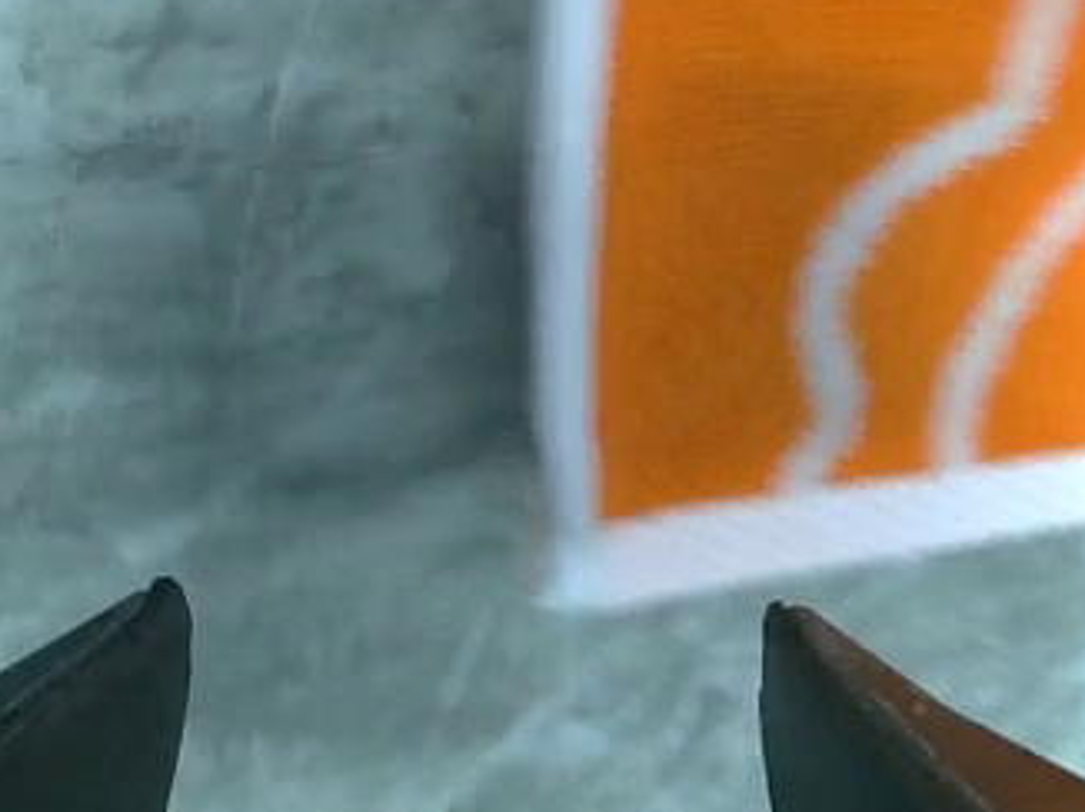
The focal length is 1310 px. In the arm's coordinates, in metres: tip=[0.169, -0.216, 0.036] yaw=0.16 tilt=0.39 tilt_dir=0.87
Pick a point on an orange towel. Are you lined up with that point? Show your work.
Orange towel: pixel (1073, 61)
Where the gripper would land: (415, 479)
Gap right in the picture: about 0.077 m
Gap up in the picture: about 0.052 m
Picture right, in the arm's axes = (cos(yaw), sin(yaw)) = (cos(0.16), sin(0.16)) = (0.987, 0.159)
Picture up, in the arm's axes = (-sin(yaw), cos(yaw)) = (-0.159, 0.987)
Move = gap right * picture right + gap up * picture up = 0.077 * (0.987, 0.159) + 0.052 * (-0.159, 0.987) = (0.068, 0.064) m
Target = tip + move = (0.169, -0.216) + (0.068, 0.064) = (0.237, -0.152) m
Length of the move = sqrt(0.068^2 + 0.064^2) = 0.093 m
Lined up (within 0.02 m)? 0.093 >= 0.02, so no
